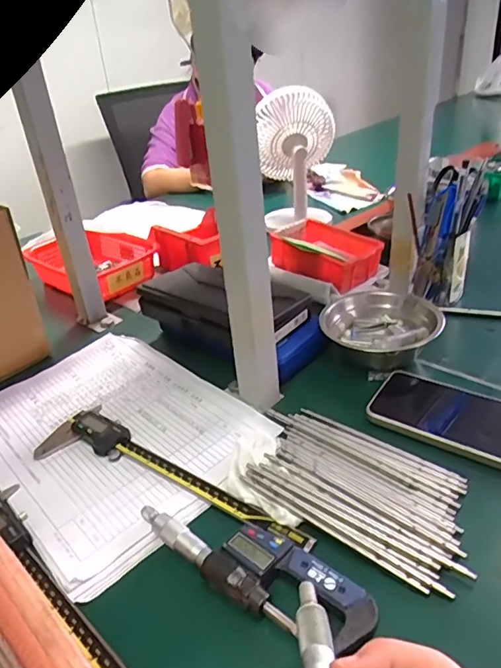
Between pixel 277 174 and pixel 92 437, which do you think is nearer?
pixel 92 437

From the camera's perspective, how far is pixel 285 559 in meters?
0.36

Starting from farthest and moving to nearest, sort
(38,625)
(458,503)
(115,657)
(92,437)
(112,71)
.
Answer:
(112,71)
(92,437)
(458,503)
(115,657)
(38,625)

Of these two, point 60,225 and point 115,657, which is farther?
point 60,225

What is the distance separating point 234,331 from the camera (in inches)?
18.74

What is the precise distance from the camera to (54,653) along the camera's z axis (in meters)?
0.26

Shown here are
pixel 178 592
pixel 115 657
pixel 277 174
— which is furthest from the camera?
pixel 277 174

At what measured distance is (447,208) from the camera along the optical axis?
0.60 metres

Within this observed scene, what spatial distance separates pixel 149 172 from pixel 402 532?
102.4 cm

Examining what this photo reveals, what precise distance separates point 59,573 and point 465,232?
0.55 metres

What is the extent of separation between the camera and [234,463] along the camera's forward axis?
1.447 feet

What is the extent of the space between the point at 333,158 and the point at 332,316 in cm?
112.9

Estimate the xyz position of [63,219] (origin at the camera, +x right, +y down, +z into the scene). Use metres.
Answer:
(-0.229, -0.140, 0.624)

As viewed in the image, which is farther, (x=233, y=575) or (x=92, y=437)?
(x=92, y=437)

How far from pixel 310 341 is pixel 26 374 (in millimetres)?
348

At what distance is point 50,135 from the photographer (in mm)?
573

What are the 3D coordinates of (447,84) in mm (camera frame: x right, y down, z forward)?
(739, -935, 1908)

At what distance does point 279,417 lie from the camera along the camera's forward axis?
49.0 cm

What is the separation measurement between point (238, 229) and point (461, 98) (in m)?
1.83

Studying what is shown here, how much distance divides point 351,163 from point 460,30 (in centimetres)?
57.7

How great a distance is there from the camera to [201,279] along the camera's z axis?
2.003 feet

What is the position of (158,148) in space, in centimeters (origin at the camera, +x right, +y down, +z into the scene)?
(-22.1, -44.4, 122.1)

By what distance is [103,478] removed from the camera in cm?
45.5
